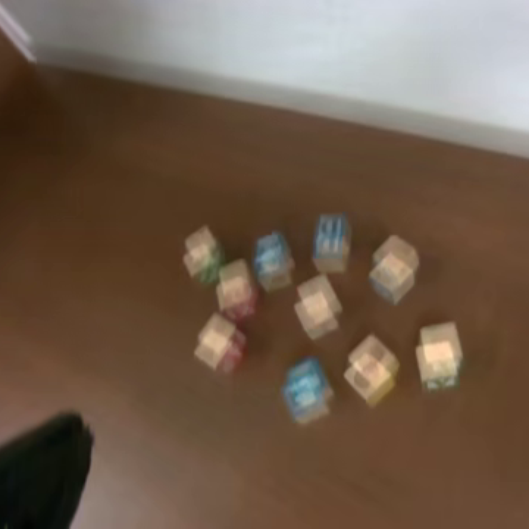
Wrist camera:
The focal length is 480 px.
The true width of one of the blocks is 42mm.
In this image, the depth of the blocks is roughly 447mm.
